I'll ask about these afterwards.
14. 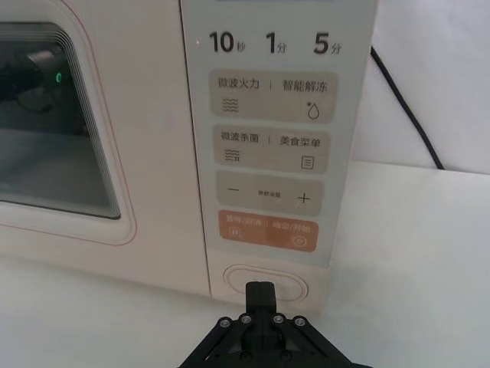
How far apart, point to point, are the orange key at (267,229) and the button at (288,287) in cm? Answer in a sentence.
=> Taking depth into account, the orange key at (267,229) and the button at (288,287) are 4.9 cm apart.
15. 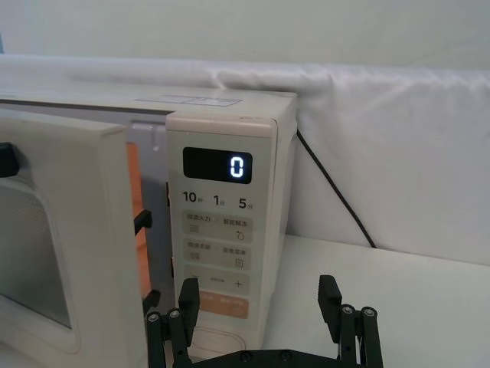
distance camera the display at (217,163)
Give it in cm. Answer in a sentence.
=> From where the picture was taken, the display at (217,163) is about 21.9 cm away.
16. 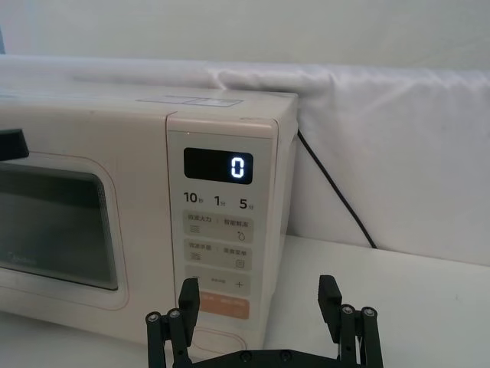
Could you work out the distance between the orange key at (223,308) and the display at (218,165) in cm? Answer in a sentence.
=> The distance of the orange key at (223,308) from the display at (218,165) is about 13.2 cm.
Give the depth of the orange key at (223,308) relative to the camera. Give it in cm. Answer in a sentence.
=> The orange key at (223,308) is at a depth of 26.7 cm.
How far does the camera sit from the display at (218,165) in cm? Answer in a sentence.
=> The z-distance from the camera to the display at (218,165) is 22.0 cm.
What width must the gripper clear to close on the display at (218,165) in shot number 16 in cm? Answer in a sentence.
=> The width of the display at (218,165) in shot number 16 is 2.3 cm.
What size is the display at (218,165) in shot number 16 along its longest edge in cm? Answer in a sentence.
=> The overall length of the display at (218,165) in shot number 16 works out to 5.2 cm.
